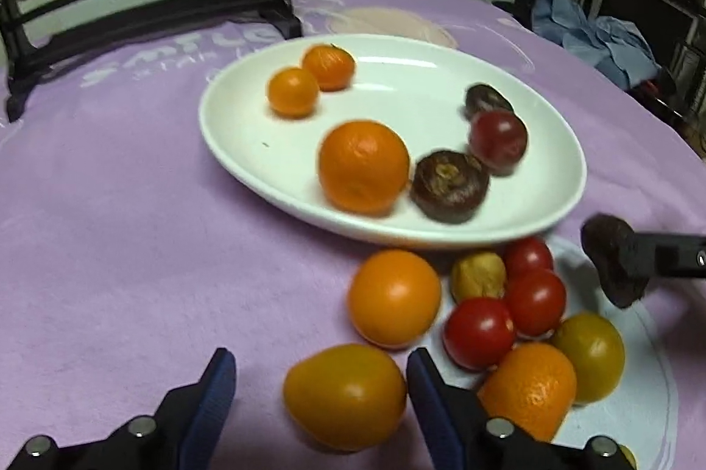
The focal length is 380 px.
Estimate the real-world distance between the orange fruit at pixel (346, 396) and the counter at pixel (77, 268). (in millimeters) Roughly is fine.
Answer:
around 153 mm
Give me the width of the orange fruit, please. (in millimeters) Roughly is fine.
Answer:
around 38 mm
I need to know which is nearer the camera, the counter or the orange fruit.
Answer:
the orange fruit
